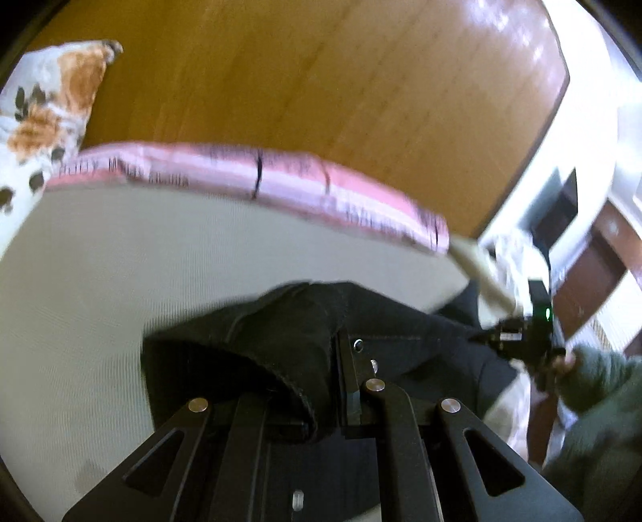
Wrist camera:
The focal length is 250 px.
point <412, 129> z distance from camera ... 60.8 cm
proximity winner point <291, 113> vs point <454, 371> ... Point <454, 371>
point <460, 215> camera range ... 91.2 cm
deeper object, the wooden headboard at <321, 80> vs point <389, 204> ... Point <389, 204>
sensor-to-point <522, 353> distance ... 26.6 cm
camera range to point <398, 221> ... 61.5 cm
